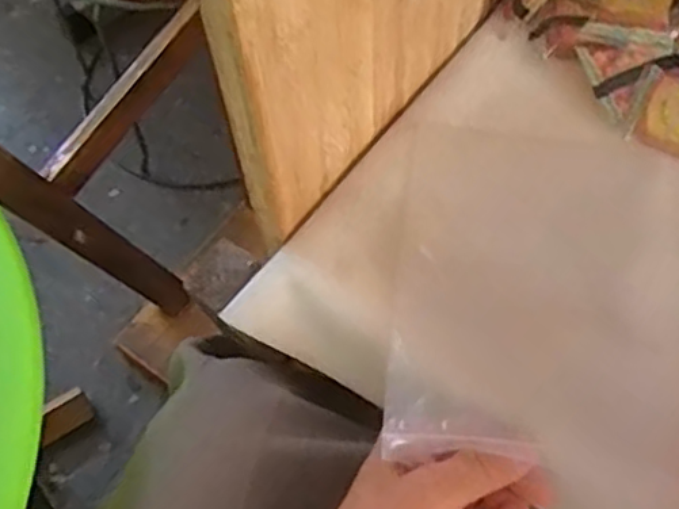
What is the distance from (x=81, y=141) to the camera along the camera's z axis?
0.692 m

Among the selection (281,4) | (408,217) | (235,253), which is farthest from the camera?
(235,253)

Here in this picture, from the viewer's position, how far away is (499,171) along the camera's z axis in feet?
1.461

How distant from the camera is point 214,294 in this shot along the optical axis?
0.477m

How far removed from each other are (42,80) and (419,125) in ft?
2.597

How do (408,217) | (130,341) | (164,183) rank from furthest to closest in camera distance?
(164,183) → (130,341) → (408,217)

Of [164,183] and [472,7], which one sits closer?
[472,7]

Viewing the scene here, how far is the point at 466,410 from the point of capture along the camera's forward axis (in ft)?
1.227

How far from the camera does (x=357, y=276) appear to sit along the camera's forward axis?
0.408 m

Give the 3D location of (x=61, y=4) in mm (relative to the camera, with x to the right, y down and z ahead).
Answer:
(-359, -323, 1044)

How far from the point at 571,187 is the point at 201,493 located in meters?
0.254

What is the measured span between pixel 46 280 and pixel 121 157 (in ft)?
0.569

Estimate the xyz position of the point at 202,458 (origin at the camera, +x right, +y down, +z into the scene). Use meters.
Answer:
(-0.067, 0.100, 0.395)

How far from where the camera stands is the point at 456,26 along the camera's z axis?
485 mm

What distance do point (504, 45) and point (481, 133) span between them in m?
0.070

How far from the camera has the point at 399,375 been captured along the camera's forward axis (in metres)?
0.383

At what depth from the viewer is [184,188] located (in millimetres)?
1029

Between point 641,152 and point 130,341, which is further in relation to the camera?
point 130,341

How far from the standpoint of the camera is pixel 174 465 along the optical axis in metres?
0.401

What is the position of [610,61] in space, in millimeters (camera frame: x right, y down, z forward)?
(159, -113, 466)

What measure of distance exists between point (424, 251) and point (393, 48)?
110mm

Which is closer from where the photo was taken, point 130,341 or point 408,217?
point 408,217

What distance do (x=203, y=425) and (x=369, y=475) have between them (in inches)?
3.73
